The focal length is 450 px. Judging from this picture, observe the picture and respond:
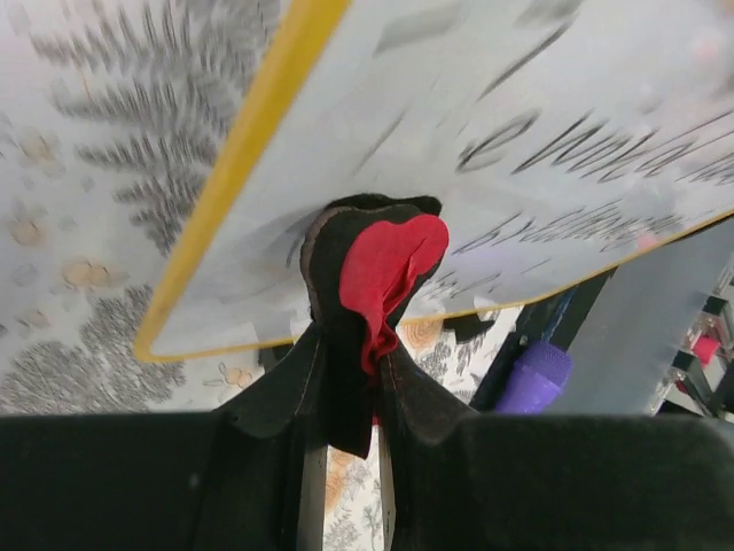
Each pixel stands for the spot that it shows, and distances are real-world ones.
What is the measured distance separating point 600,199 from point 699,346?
84.5 cm

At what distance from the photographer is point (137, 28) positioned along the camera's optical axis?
17.2 cm

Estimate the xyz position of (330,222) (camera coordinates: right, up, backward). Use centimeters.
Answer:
(-0.6, 1.3, -10.2)

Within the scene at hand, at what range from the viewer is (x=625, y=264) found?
1.661ft

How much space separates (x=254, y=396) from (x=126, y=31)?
0.527 ft

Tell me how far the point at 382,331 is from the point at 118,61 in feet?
0.496

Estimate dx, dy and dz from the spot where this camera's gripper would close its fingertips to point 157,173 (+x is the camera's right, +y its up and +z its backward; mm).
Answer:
(-85, 64, -44)

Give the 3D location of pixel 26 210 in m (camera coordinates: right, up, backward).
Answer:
(-0.127, 0.026, -0.171)

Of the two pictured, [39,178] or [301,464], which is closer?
[301,464]

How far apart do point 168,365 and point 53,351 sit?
0.050m

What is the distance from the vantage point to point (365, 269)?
102 millimetres

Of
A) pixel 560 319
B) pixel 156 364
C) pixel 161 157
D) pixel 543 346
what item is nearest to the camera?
pixel 161 157

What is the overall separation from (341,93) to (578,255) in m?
0.212

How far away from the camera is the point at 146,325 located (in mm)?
158

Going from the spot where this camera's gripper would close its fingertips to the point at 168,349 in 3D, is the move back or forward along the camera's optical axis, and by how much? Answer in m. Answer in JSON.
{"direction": "forward", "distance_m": 0.033}

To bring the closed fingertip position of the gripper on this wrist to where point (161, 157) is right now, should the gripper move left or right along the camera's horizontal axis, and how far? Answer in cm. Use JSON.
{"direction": "left", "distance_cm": 8.3}

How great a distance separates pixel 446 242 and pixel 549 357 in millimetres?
332

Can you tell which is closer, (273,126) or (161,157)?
(273,126)

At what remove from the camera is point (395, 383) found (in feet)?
0.305

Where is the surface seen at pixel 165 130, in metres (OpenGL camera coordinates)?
(-0.082, 0.063, -0.190)

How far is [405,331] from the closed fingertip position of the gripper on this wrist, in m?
0.175

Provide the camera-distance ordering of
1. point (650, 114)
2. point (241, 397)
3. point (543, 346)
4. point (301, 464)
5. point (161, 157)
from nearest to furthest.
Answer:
point (301, 464) < point (241, 397) < point (650, 114) < point (161, 157) < point (543, 346)

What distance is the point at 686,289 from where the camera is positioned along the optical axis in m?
0.665

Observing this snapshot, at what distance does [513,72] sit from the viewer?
8.1 cm

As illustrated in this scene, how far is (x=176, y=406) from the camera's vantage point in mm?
235

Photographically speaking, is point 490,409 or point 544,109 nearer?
point 544,109

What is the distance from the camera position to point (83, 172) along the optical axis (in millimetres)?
177
